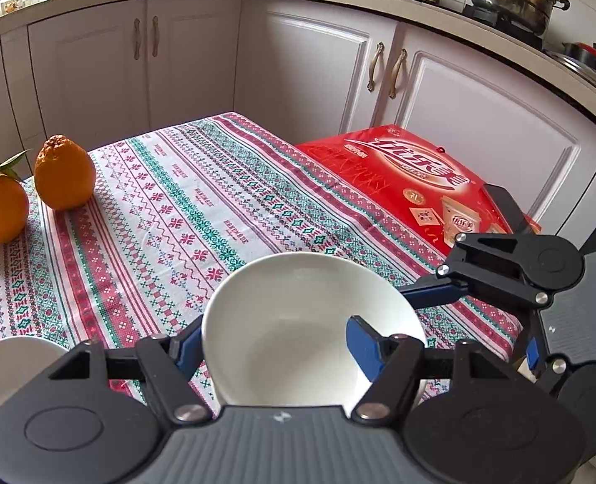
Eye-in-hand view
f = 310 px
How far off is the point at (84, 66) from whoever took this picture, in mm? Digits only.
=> 656
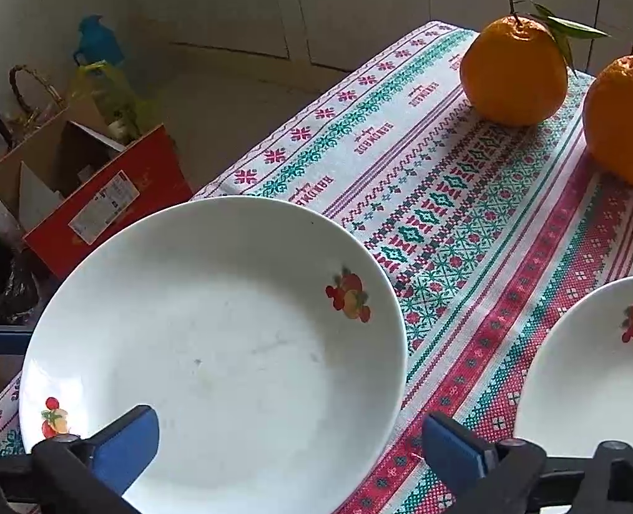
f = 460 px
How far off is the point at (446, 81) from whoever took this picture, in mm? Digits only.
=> 358
